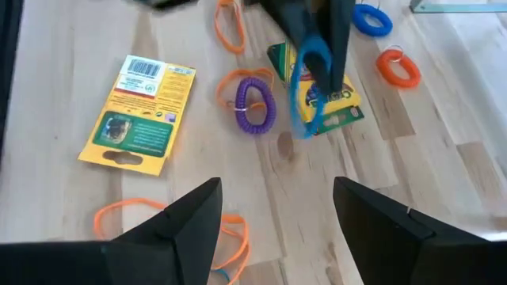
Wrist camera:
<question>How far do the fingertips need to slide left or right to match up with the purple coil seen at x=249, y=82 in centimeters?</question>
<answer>2 to the left</answer>
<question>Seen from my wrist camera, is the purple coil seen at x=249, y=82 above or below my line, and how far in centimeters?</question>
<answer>2 up</answer>
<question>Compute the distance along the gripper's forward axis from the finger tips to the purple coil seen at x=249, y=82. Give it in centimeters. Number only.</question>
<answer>17</answer>
